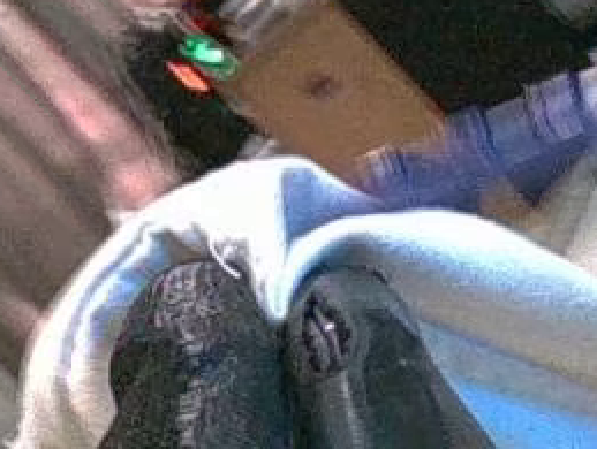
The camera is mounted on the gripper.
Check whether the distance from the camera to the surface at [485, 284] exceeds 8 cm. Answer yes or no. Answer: yes
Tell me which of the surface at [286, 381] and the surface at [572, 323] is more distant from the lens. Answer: Between the surface at [286, 381] and the surface at [572, 323], the more distant from the lens is the surface at [572, 323].
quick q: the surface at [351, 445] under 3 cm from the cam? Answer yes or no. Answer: no
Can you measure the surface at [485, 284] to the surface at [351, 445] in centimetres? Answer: The direct distance between the surface at [485, 284] and the surface at [351, 445] works out to 4.2 cm.
